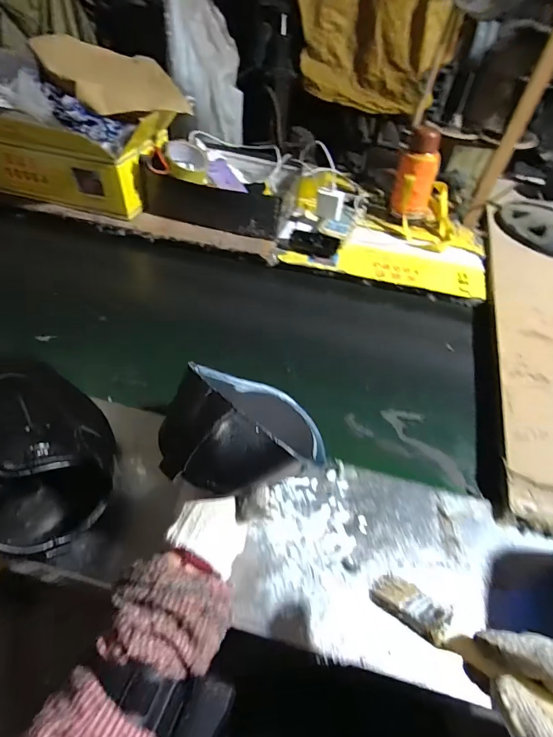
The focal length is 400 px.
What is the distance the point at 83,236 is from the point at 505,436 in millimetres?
918

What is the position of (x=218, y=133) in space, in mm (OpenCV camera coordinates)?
(-232, -949, 1617)

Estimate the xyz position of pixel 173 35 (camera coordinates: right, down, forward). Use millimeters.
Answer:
(-328, -1062, 1276)

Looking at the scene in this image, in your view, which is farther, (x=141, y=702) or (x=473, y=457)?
(x=473, y=457)

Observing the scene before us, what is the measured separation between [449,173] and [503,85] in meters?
0.228

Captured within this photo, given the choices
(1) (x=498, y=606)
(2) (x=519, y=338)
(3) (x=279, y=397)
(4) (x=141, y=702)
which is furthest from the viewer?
(2) (x=519, y=338)

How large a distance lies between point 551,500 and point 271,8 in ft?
8.637

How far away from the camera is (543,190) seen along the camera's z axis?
1.125 metres

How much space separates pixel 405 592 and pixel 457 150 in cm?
123.6

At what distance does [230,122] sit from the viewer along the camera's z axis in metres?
1.633

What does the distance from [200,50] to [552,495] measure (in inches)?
67.81

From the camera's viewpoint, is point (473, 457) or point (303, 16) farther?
point (303, 16)

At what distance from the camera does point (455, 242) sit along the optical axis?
93.1 cm

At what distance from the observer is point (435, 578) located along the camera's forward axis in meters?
0.452

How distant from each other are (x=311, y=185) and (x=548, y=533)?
865 millimetres

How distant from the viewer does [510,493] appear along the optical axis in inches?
20.46

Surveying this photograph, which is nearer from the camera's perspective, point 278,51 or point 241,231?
point 241,231

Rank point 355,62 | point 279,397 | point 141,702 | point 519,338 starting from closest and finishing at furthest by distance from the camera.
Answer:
point 141,702, point 279,397, point 519,338, point 355,62

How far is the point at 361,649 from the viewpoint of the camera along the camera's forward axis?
39.9 cm

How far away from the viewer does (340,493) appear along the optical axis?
51.5cm

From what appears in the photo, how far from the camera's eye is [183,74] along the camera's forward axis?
1337mm

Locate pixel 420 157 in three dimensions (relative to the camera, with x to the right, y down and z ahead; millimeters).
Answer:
(319, -466, 887)

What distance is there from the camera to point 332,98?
2077 millimetres
